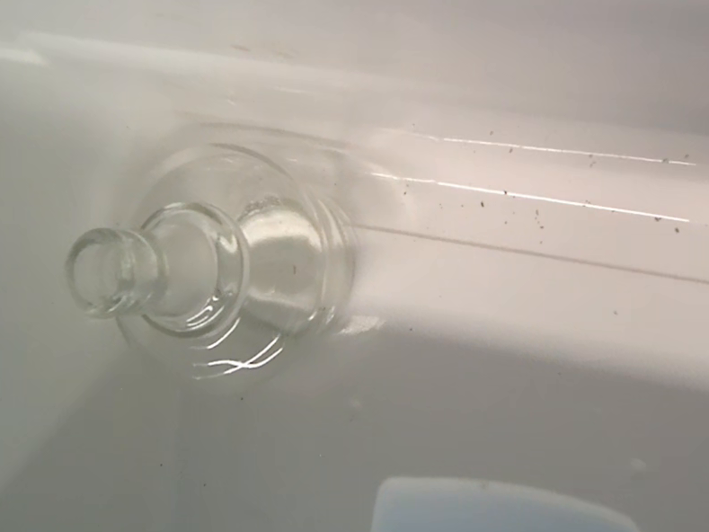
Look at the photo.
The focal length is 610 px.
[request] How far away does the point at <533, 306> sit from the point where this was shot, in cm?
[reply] 22.0 centimetres
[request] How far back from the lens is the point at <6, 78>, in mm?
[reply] 173 millimetres
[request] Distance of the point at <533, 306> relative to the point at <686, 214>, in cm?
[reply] 6.4 centimetres
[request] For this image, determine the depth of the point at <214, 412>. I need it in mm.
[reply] 282 millimetres
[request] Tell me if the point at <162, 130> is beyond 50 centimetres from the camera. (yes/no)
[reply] no
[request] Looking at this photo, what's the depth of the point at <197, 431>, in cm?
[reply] 28.7 centimetres
